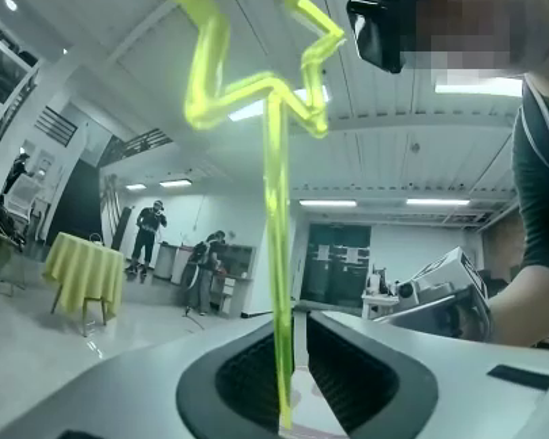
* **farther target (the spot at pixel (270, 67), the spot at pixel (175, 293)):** The spot at pixel (175, 293)
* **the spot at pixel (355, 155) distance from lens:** 3.0 m
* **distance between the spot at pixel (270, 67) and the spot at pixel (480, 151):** 3.1 m
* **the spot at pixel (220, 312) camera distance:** 3.3 m
